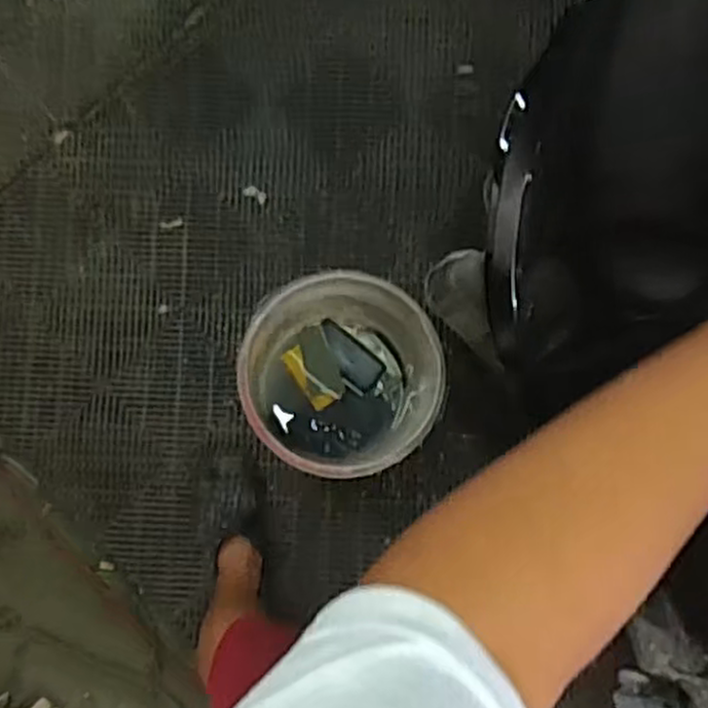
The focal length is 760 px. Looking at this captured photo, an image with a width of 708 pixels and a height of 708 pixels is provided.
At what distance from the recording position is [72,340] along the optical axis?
138.9 cm

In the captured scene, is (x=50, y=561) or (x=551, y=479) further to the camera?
(x=50, y=561)

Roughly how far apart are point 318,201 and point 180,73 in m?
0.359

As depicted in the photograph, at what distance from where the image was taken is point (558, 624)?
302 mm

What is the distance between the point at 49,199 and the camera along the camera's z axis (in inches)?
55.88

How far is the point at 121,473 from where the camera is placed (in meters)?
1.370

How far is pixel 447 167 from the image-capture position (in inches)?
58.57

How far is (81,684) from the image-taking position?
4.429 ft

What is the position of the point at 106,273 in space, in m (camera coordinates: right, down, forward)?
(-0.473, -0.154, 1.414)

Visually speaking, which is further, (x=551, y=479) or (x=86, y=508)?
(x=86, y=508)

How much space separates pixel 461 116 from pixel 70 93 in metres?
0.749

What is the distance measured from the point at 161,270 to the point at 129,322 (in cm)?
11.8

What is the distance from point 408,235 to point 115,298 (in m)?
0.569

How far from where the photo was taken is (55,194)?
1421 millimetres

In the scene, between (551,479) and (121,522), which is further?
(121,522)

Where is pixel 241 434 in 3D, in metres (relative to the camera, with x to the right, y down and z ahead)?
(-0.212, 0.151, 1.394)

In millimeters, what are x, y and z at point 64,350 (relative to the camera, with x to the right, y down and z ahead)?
(-545, -7, 1383)

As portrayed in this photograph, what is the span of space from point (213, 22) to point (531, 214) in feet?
2.987

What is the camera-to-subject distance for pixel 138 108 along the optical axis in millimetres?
1439

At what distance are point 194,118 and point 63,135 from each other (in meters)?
0.254

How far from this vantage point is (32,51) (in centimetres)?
143.6
